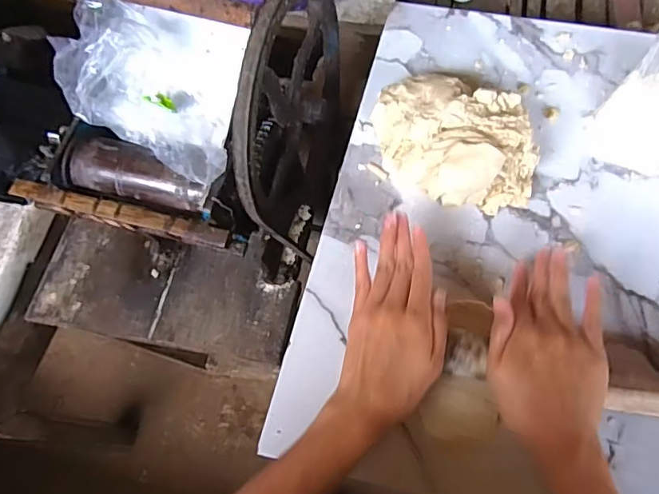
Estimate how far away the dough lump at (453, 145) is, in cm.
47.4
